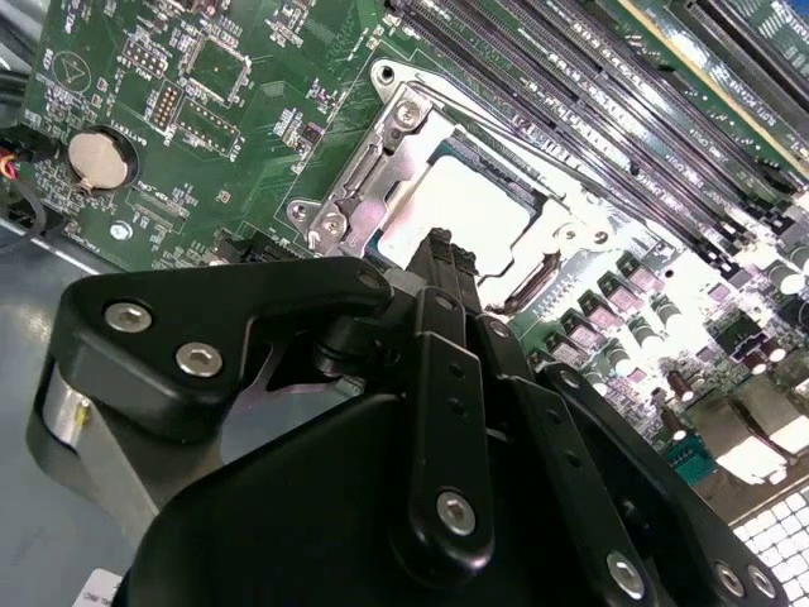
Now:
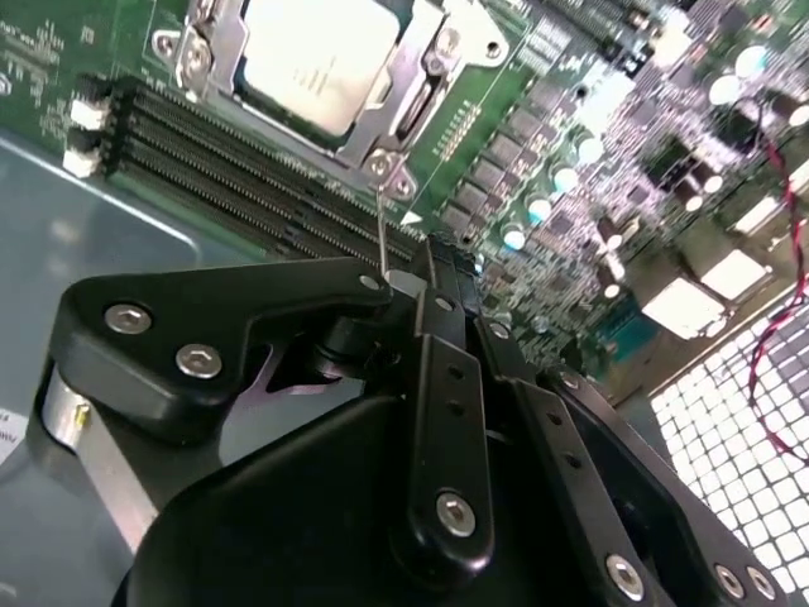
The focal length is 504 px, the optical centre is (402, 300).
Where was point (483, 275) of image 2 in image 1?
hidden
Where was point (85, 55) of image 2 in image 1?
[216, 212]
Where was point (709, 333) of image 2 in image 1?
[772, 481]
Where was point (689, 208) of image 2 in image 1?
[755, 371]
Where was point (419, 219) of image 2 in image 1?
hidden
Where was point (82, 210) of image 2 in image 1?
hidden
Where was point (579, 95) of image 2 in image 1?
[667, 275]
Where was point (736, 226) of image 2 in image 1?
[795, 389]
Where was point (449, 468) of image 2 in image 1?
on the gripper
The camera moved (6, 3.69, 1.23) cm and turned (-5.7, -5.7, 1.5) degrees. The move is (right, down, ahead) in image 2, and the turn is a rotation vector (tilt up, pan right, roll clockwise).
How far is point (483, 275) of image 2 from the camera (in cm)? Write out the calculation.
Match in image 1: hidden, so can't triangulate
Estimated depth ≈ 20.6 cm
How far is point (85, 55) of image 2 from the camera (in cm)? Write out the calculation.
Match in image 1: (216, 212)
Lens distortion: small
With the camera's turn undone = (216, 212) rotated by (5.7, 5.7, -1.5) degrees = (265, 167)
Disparity in x = 265 - 85 = 180 px
Pixels from centre = 265 - 402 = -137 px
Depth = (focal length * move right - pixels from centre * move ahead) / disparity = (504 * 6 - (-137) * 1.23) / 180 = (3024 - (-168.51)) / 180 = 3192.51 / 180 = 17.7 cm
